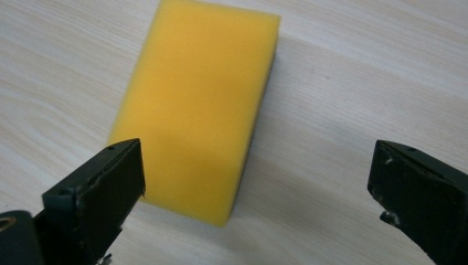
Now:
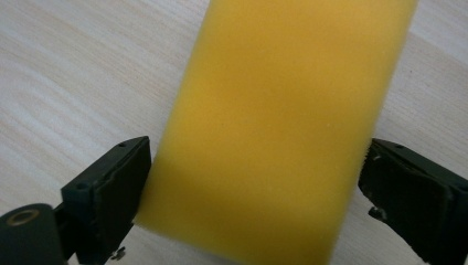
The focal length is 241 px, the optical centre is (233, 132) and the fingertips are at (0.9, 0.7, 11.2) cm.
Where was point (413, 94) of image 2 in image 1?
[317, 85]
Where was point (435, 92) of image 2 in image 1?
[334, 82]
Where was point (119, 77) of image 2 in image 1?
[101, 99]
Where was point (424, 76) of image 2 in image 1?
[323, 72]
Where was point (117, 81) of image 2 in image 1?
[100, 102]
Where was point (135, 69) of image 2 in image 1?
[112, 92]
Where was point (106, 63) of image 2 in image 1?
[92, 90]
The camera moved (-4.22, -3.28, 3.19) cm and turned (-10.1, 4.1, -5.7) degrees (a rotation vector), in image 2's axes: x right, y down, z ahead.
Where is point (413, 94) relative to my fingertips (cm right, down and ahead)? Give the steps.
In image 1: (317, 85)
Lens distortion: small
Corrected for the turn = (317, 85) rotated by (10.1, -4.1, 5.7) degrees = (308, 49)
Shift in x = 308 − 413 = -105 px
Pixels from centre = 308 − 233 = 75 px
Depth = (focal length × move right − pixels from centre × move ahead) ÷ shift = (241 × (-4.22) − 75 × 3.19) ÷ (-105) = (-1017.02 − 239.25) ÷ (-105) = -1256.27 ÷ (-105) = 12.0 cm
Right of the camera = (x − centre x) × depth ÷ focal length = (413 − 233) × 12.0 ÷ 241 = 9.0 cm
Down from the camera = (y − centre y) × depth ÷ focal length = (94 − 132) × 12.0 ÷ 241 = -1.9 cm
From the fingertips = (right, down, depth) − fingertips = (9.0, -1.9, 12.0) − (0.9, 0.7, 11.2) = (8.1, -2.6, 0.8) cm
Would the fingertips close on that exact spot? no
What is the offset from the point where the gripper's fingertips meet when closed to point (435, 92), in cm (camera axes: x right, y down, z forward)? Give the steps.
In image 1: (334, 82)
Lens distortion: small
Corrected for the turn = (334, 82) rotated by (10.1, -4.1, 5.7) degrees = (325, 48)
Shift in x = 325 − 435 = -110 px
Pixels from centre = 325 − 233 = 92 px
Depth = (focal length × move right − pixels from centre × move ahead) ÷ shift = (241 × (-4.22) − 92 × 3.19) ÷ (-110) = (-1017.02 − 293.48) ÷ (-110) = -1310.5 ÷ (-110) = 11.9 cm
Right of the camera = (x − centre x) × depth ÷ focal length = (435 − 233) × 11.9 ÷ 241 = 10.0 cm
Down from the camera = (y − centre y) × depth ÷ focal length = (92 − 132) × 11.9 ÷ 241 = -2.0 cm
From the fingertips = (right, down, depth) − fingertips = (10.0, -2.0, 11.9) − (0.9, 0.7, 11.2) = (9.1, -2.7, 0.7) cm
Would the fingertips close on that exact spot? no
